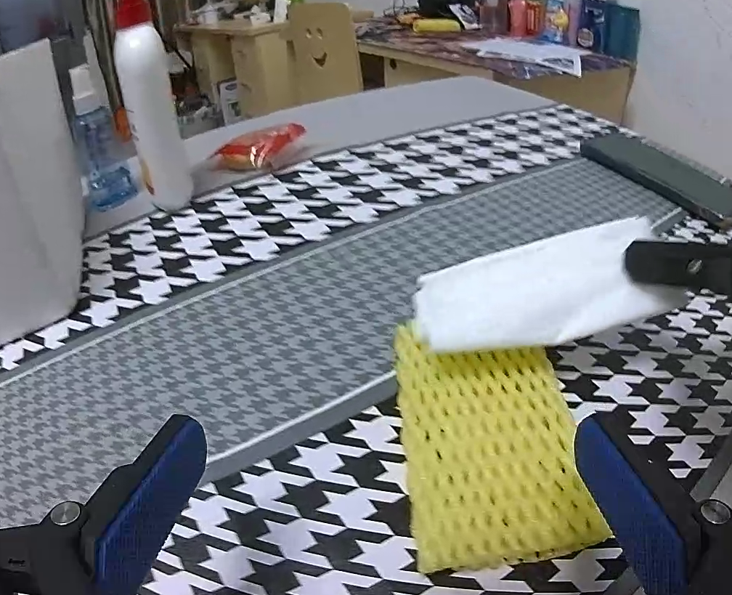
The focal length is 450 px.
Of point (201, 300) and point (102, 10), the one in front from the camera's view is point (201, 300).
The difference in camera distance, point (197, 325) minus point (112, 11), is -228 cm.
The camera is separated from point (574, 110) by 48 cm.
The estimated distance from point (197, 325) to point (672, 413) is 24 cm.
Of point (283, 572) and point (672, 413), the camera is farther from point (672, 413).
